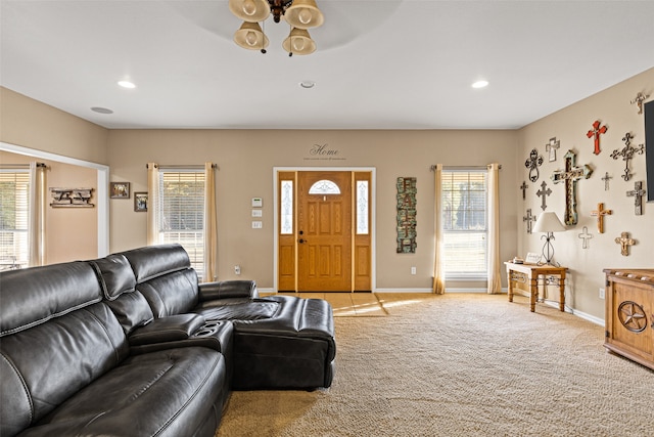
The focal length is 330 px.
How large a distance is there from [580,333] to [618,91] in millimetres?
2702

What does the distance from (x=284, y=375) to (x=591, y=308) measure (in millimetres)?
3926

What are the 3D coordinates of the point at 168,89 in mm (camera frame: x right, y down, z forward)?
(-1834, -1486, 3764)

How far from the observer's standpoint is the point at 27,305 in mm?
1479

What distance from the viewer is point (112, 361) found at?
1809mm

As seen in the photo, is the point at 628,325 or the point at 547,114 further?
the point at 547,114

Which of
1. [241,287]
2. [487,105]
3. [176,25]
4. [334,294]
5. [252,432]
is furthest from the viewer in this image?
[334,294]

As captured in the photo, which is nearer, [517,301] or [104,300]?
[104,300]

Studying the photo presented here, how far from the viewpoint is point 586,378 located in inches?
102

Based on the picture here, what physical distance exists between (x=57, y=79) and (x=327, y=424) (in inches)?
168

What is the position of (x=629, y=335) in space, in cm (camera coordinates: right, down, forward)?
(266, 102, 286)

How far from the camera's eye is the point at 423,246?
549cm

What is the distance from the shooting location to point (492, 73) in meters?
3.35

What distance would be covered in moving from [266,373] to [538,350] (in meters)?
2.60

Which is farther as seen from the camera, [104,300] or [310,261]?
[310,261]

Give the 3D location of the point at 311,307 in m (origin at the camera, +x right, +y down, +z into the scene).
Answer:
(-0.14, 0.80, 2.94)

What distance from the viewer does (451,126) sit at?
17.3ft

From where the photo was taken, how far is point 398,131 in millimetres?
5488

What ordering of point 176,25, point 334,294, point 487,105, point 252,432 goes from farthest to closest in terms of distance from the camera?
1. point 334,294
2. point 487,105
3. point 176,25
4. point 252,432

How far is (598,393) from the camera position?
93.4 inches

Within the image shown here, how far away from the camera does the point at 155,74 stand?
336cm

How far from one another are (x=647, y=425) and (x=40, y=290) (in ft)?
11.6

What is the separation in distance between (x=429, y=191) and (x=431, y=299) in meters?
1.75
